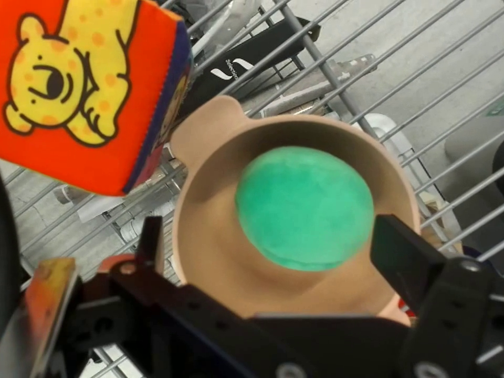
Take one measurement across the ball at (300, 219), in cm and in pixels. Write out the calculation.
Actual size: about 5.9 cm
Endpoints: (287, 267), (320, 150)
Apparent size = sqrt((320 - 287)^2 + (267 - 150)^2) = 122 px
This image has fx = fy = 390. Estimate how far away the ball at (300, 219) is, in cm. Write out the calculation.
Depth = focal length * actual size / apparent size = 390 * 5.9 / 122 = 18.9 cm
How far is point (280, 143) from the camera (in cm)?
20.6
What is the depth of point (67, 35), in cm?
15.3
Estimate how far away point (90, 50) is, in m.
0.154
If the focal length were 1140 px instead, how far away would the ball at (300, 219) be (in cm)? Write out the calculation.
Depth = focal length * actual size / apparent size = 1140 * 5.9 / 122 = 55.1 cm
